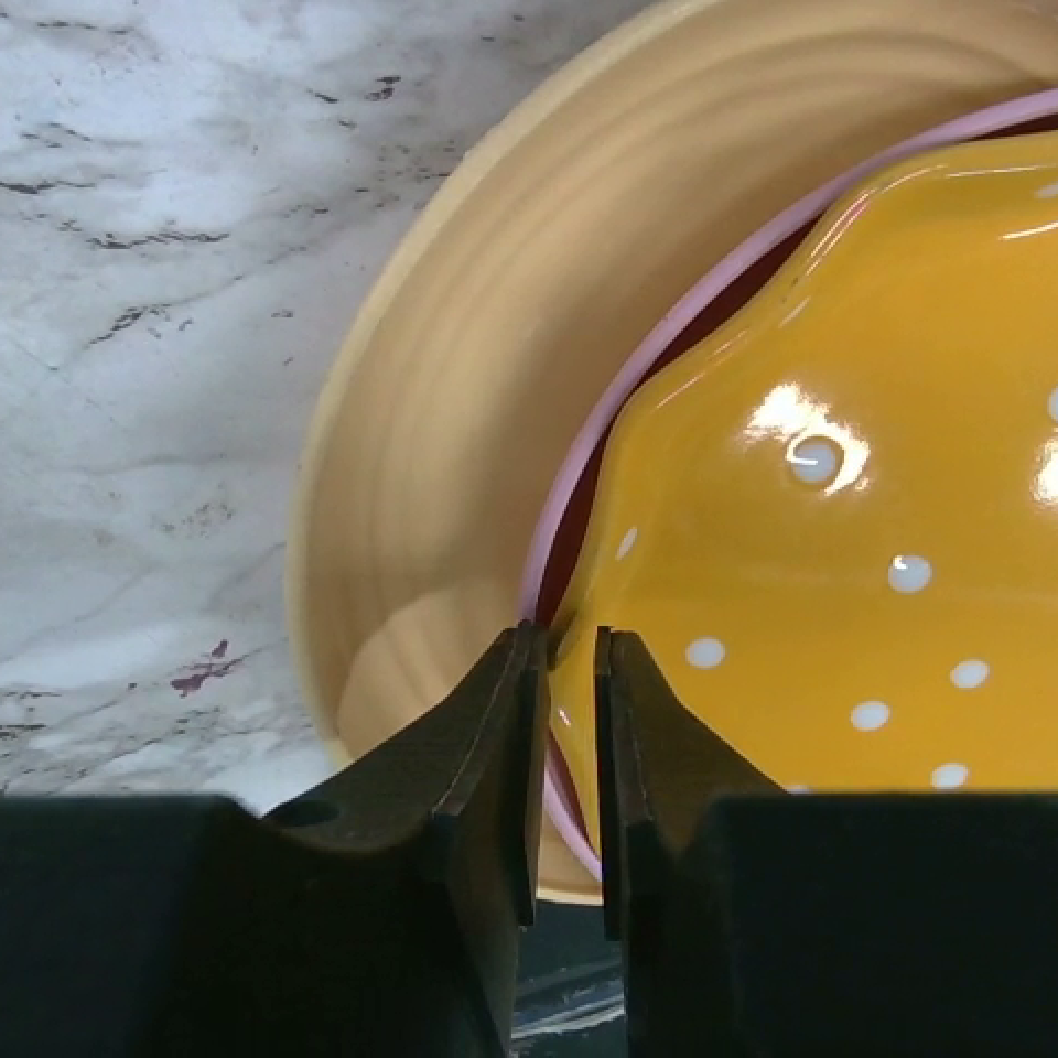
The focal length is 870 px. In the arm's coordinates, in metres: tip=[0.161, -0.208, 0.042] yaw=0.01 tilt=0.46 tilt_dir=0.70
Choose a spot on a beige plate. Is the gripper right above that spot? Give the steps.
Beige plate: at (710, 111)
Going straight down, the gripper lands at: (566, 632)
Error right in the picture ≈ 0.032 m
Error up in the picture ≈ 0.081 m
Picture right, in the arm's axes = (cos(yaw), sin(yaw)) = (cos(0.01), sin(0.01)) = (1.000, 0.010)
Picture up, in the arm's axes = (-sin(yaw), cos(yaw)) = (-0.010, 1.000)
Move = error right * picture right + error up * picture up = 0.032 * (1.000, 0.010) + 0.081 * (-0.010, 1.000) = (0.031, 0.081) m
Target = tip + move = (0.161, -0.208) + (0.031, 0.081) = (0.192, -0.127) m
Length of the move = sqrt(0.031^2 + 0.081^2) = 0.087 m
Lined up (within 0.02 m)? 0.087 >= 0.02, so no
